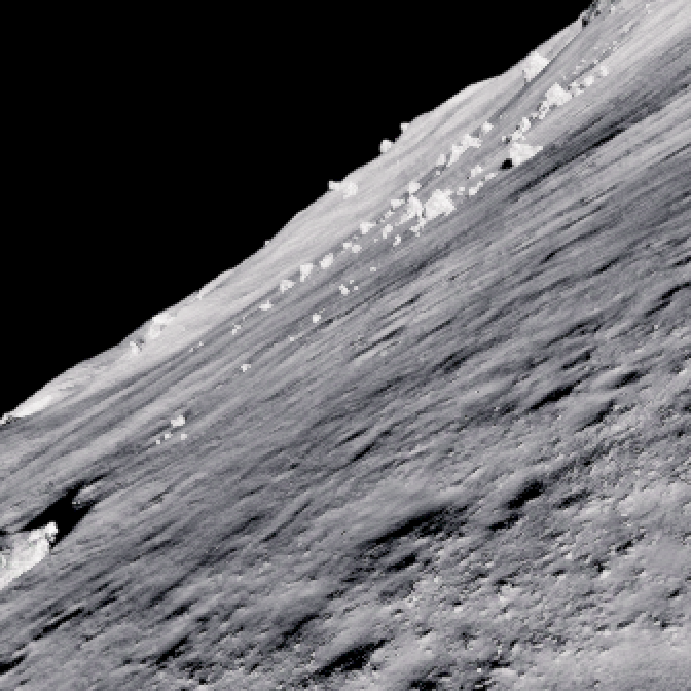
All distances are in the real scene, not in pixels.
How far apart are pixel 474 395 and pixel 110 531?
11646mm

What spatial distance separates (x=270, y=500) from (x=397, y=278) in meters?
17.2

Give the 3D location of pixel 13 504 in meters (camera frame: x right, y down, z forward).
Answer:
(-18.47, 8.88, 34.33)

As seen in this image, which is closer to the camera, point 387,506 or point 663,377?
point 663,377

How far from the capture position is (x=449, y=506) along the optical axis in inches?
287

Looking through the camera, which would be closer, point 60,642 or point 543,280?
point 60,642

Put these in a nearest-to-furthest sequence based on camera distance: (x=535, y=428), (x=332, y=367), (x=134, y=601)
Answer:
1. (x=535, y=428)
2. (x=134, y=601)
3. (x=332, y=367)

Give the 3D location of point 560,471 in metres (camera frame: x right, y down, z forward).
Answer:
(2.07, 1.26, 6.69)

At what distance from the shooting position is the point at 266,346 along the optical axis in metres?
33.6

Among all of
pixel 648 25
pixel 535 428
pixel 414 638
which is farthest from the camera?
pixel 648 25

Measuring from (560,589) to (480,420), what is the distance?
384 cm

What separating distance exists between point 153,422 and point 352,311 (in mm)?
13534

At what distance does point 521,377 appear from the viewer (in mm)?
9465

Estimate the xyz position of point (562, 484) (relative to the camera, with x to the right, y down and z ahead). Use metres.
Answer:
(2.03, 1.34, 6.47)

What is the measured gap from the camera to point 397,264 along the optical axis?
104 feet

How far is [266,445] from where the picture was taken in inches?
589

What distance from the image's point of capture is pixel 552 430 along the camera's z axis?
7.54 meters

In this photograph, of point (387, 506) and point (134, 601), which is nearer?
point (387, 506)

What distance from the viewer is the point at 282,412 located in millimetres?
17148

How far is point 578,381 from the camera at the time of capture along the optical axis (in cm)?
829

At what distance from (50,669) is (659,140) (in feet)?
65.8

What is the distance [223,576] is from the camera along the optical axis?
9.18 metres

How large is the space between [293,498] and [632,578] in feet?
20.8
